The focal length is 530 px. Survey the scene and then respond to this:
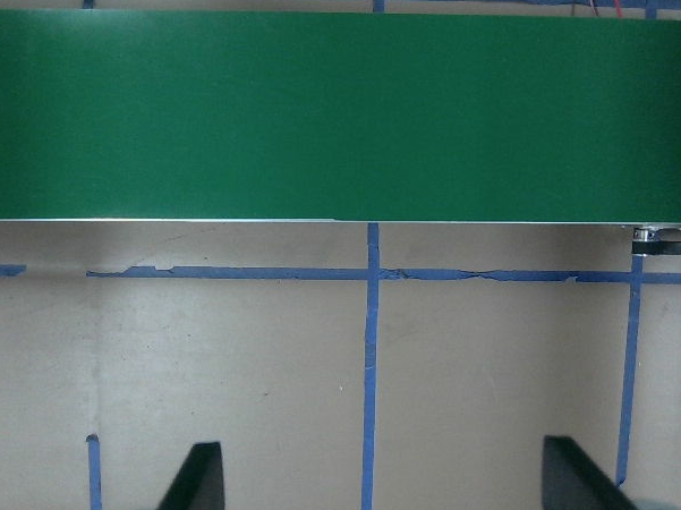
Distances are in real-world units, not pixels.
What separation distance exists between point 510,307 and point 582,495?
1.207 feet

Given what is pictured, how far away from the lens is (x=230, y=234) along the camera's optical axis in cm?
45.9

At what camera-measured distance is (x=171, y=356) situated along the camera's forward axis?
46.7 cm

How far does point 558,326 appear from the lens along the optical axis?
47.6 cm

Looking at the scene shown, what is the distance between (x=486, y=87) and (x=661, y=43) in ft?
0.435

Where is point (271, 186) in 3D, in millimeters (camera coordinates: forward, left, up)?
(385, 50, 50)

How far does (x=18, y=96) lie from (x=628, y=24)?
442 millimetres

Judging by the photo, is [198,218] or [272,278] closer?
[198,218]

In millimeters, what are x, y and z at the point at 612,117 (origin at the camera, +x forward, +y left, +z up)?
(390, -201, 102)

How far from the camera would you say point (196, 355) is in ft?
1.535

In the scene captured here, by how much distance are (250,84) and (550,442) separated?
321 millimetres

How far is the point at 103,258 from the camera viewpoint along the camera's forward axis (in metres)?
0.458

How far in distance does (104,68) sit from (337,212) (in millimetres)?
195

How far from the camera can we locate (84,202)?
38.1 centimetres

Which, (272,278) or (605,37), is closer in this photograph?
(605,37)

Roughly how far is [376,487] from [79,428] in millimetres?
274

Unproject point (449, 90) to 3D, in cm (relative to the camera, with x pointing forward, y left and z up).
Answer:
(38.5, -7.9, 12.0)

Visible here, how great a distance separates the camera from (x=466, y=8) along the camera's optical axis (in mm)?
449

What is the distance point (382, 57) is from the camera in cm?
38.3

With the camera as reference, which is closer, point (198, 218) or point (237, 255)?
point (198, 218)

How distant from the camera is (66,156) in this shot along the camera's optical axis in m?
0.379
